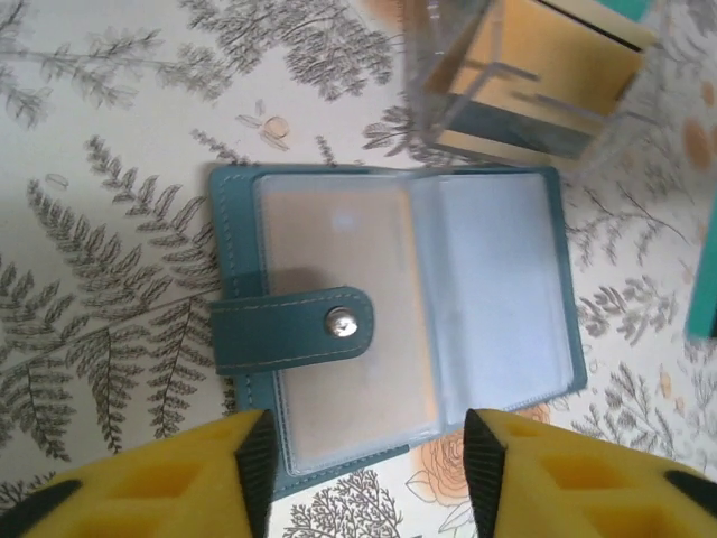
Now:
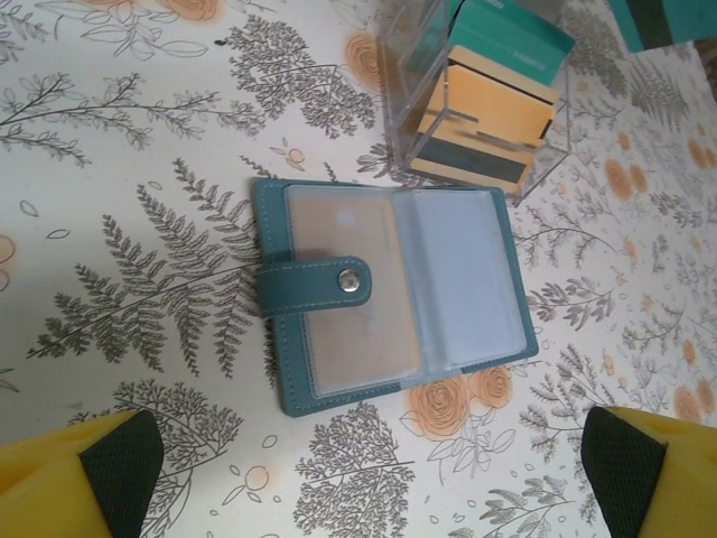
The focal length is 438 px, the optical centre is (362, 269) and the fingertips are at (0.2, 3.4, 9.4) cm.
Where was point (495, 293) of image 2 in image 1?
[540, 312]
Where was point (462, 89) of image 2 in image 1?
[519, 30]
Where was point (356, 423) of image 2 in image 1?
[348, 496]
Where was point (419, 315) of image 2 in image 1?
[438, 351]
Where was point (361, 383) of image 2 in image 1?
[356, 449]
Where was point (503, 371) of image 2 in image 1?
[540, 407]
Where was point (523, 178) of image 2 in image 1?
[587, 154]
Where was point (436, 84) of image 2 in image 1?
[481, 22]
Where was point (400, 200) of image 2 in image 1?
[421, 190]
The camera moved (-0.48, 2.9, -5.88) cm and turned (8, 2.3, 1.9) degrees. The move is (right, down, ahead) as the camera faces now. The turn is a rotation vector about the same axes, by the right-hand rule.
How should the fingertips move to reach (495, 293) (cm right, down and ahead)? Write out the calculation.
Match in image 1: (540, 312)
Lens distortion: small
With the camera's turn undone = (540, 312) rotated by (-8, -2.3, -1.9) degrees = (526, 368)
Disparity in y = 368 - 293 = 75 px
Pixels from centre = 368 - 269 = 99 px
Depth = (focal length × move down - pixels from centre × move ahead) / disparity = (438 × 2.9 - 99 × (-5.88)) / 75 = (1270.2 - (-582.12)) / 75 = 1852.32 / 75 = 24.7 cm
Right of the camera = (x - centre x) × depth / focal length = (495 - 362) × 24.7 / 438 = 7.5 cm
Down from the camera = (y - centre y) × depth / focal length = (293 - 269) × 24.7 / 438 = 1.4 cm
From the fingertips = (right, down, depth) - fingertips = (7.5, 1.4, 24.7) - (0.2, 3.4, 9.4) = (7.3, -2.0, 15.3) cm
Between the fingers? no
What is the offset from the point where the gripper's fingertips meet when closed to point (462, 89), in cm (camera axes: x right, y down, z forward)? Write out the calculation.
Match in image 1: (519, 30)
Lens distortion: small
With the camera's turn undone = (519, 30) rotated by (-8, -2.3, -1.9) degrees = (484, 102)
Disparity in x = 484 - 462 = 22 px
Pixels from centre = 484 - 362 = 122 px
Depth = (focal length × move right - pixels from centre × move ahead) / disparity = (438 × (-0.48) - 122 × (-5.88)) / 22 = (-210.24 - (-717.36)) / 22 = 507.12 / 22 = 23.1 cm
Right of the camera ≈ 5.3 cm
Down from the camera ≈ -9.6 cm
From the fingertips = (right, down, depth) - fingertips = (5.3, -9.6, 23.1) - (0.2, 3.4, 9.4) = (5.1, -13.0, 13.7) cm
Between the fingers? no
